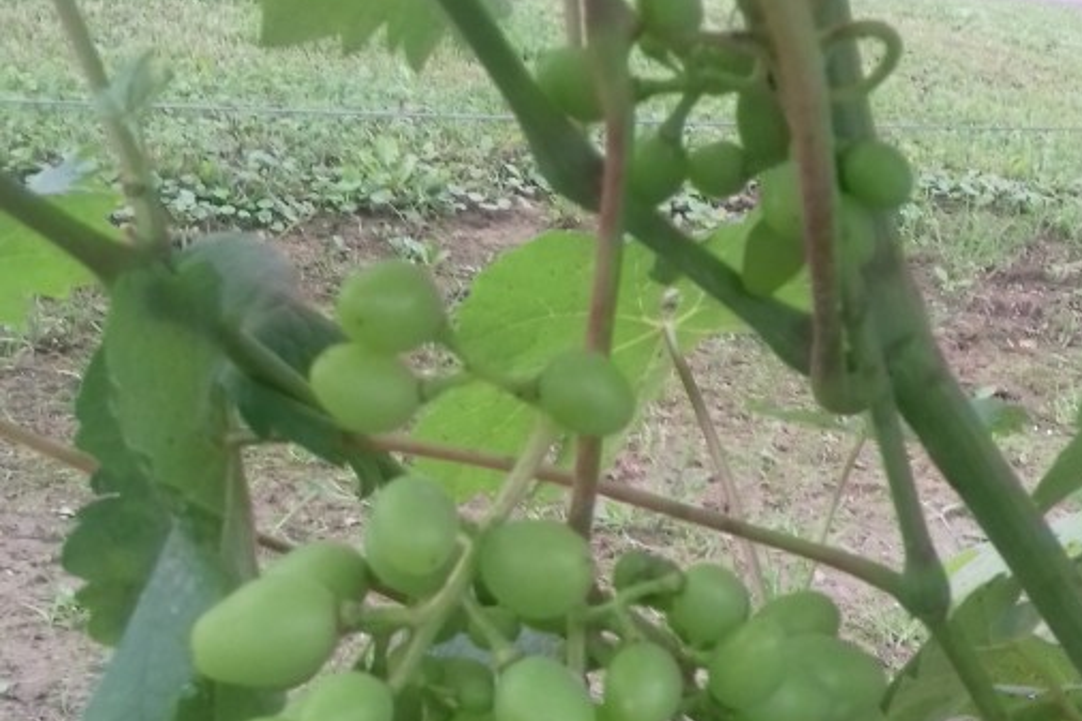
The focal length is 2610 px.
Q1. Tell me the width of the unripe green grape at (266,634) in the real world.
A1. 1.5 centimeters

